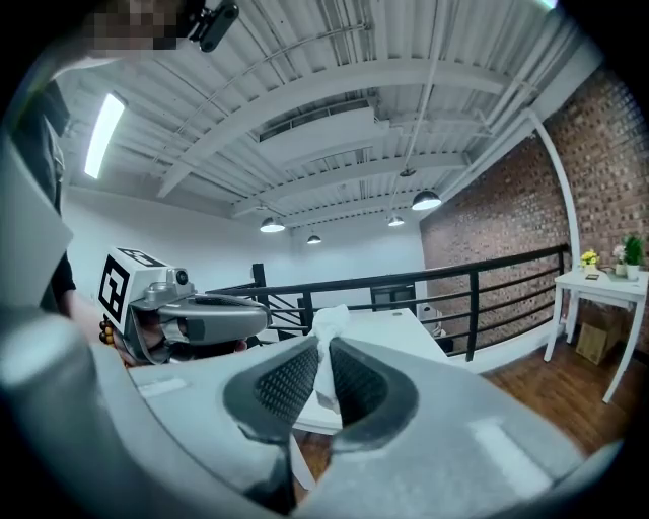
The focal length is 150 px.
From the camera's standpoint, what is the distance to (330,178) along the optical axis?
2.874 metres

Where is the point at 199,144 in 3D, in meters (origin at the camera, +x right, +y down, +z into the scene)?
(-1.599, -1.493, 1.343)

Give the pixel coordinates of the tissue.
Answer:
(327,350)

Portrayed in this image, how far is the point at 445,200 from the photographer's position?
134.39 inches

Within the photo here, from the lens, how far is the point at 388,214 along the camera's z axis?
5.843 metres

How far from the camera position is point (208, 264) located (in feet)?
9.941

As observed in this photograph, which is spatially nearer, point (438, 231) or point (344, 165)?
point (344, 165)

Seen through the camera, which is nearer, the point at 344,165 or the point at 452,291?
the point at 344,165

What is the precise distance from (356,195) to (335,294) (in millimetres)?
3949

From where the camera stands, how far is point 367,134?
157.3 cm

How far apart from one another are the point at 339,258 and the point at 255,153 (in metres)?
4.946

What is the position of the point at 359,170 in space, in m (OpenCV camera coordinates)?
(0.699, -1.767, 2.711)

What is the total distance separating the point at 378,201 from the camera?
14.479ft

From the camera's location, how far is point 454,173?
276.2 cm

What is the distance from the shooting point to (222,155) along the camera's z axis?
74.93 inches

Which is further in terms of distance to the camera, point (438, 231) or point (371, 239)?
point (371, 239)

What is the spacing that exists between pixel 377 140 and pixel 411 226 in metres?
4.615

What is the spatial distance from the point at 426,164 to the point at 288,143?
2598 mm
